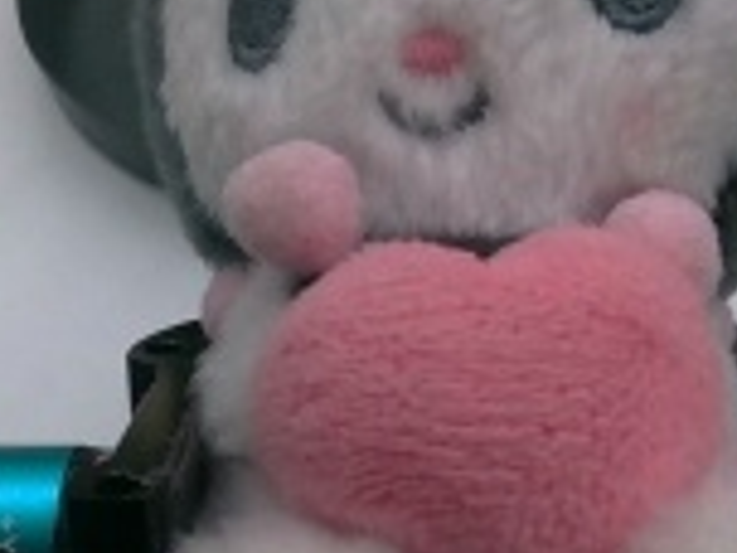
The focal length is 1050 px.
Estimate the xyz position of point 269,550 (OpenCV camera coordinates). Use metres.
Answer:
(-0.007, 0.018, 0.069)

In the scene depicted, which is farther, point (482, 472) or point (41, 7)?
point (41, 7)

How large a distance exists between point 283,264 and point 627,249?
2.5cm

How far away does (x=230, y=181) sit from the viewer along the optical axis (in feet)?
0.265

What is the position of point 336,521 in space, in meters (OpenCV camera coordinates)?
(-0.002, 0.016, 0.068)

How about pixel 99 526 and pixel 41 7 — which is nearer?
pixel 99 526

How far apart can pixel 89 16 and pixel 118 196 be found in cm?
6.4

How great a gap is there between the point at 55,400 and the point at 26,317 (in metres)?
0.027

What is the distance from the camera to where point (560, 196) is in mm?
79

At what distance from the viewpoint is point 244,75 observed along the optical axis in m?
0.081

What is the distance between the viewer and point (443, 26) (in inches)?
3.06

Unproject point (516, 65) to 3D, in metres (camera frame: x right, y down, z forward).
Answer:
(0.011, -0.015, 0.077)

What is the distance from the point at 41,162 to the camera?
0.310 m

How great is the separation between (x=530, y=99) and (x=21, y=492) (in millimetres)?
50

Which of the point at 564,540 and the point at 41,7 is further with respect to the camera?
the point at 41,7

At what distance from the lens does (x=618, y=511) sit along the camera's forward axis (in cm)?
6.5

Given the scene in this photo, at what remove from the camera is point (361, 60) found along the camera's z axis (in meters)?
0.078

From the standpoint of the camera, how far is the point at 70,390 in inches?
10.87

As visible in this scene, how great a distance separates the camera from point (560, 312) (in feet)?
0.220
